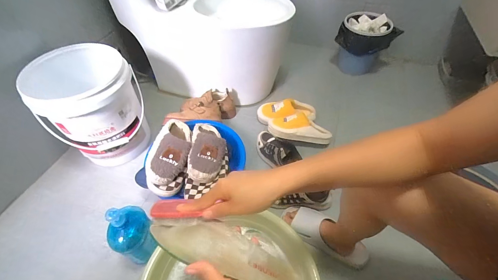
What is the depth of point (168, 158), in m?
0.74
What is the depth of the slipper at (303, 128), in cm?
96.9
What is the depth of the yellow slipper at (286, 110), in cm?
103.2
